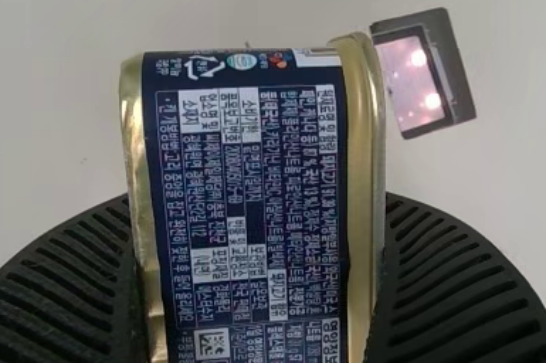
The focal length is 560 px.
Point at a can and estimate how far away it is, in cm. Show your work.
Position in the image: (254, 146)
Endpoints: (137, 256), (382, 233)
Size in the image = sqrt((382 - 137)**2 + (256 - 233)**2) = 246 px
Actual size ~ 4.5 cm
Depth = focal length * actual size / size in the image = 560 * 4.5 / 246 = 10.2 cm
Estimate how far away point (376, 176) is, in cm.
10.2
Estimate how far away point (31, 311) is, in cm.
8.6
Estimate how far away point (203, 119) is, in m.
0.095
